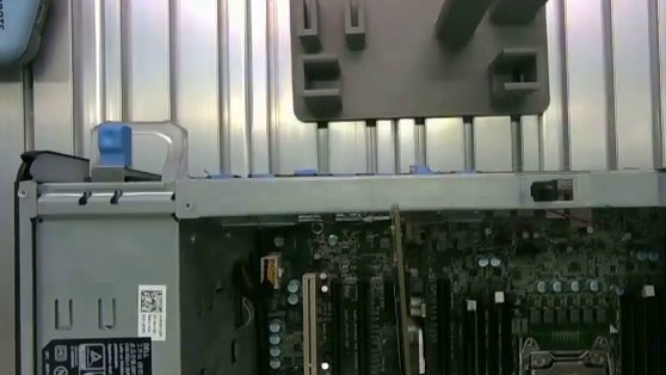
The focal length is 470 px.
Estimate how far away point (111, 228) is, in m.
0.216
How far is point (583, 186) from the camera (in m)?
0.218
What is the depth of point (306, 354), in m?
0.350
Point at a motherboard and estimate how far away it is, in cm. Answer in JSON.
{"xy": [517, 295], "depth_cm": 36.6}
